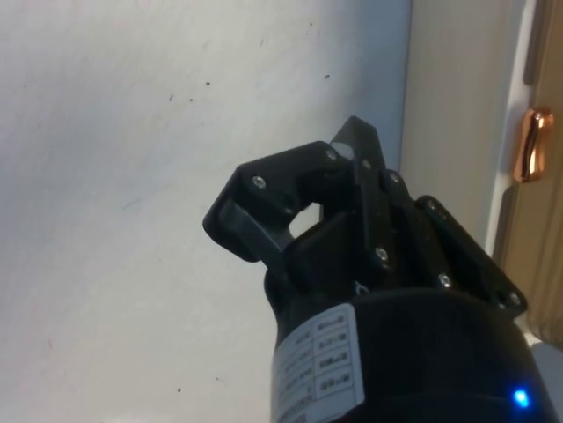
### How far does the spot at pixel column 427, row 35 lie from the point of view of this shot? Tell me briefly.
38.0cm, roughly.

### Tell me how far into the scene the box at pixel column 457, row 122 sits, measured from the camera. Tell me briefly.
Roughly 35.5cm from the viewpoint.

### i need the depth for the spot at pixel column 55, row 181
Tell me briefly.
About 36.2cm from the camera.

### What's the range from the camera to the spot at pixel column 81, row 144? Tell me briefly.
35.7cm or so.

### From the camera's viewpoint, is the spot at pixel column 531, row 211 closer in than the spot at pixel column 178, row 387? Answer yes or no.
yes

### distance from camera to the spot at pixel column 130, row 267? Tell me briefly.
Close to 40.8cm.

